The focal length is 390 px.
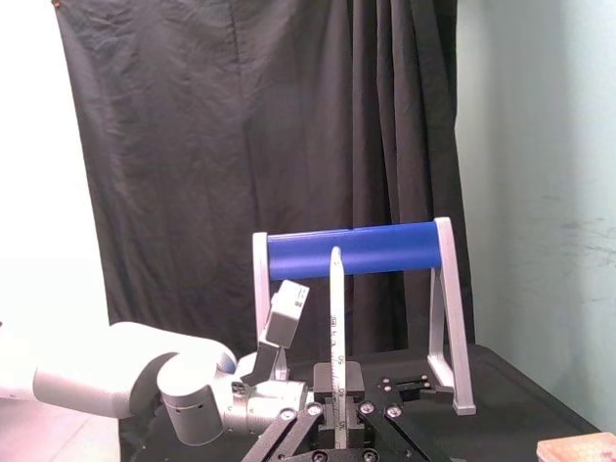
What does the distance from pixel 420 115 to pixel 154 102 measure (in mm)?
972

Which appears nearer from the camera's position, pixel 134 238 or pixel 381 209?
pixel 381 209

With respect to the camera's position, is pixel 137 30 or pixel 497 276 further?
pixel 137 30

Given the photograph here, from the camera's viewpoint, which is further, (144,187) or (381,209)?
(144,187)

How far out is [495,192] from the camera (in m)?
1.151

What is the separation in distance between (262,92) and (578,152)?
0.903 metres

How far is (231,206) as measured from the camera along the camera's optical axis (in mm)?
1333

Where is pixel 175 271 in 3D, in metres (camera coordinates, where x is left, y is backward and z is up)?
(0.486, -1.418, -0.149)

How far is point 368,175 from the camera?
107.1cm

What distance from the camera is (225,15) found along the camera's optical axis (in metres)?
1.278

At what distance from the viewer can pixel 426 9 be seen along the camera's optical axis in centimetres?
87.7

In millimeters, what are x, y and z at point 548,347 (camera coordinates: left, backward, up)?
(-620, -973, -302)

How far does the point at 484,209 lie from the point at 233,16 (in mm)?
1034

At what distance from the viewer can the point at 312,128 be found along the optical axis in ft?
4.042

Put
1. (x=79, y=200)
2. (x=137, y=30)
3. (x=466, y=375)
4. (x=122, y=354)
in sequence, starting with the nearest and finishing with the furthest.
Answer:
(x=122, y=354)
(x=466, y=375)
(x=137, y=30)
(x=79, y=200)

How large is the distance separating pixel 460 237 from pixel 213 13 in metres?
1.074

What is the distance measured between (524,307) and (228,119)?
108.3 centimetres

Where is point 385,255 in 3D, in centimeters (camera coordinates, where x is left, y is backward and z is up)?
(-11.5, -56.7, -3.7)

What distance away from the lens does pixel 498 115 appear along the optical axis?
1.093 m

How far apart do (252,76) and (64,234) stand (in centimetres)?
97.4

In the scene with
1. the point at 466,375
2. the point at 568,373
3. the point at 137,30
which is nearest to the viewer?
the point at 466,375

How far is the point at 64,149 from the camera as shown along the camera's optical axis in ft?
4.903

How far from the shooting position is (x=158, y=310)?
1.452 metres
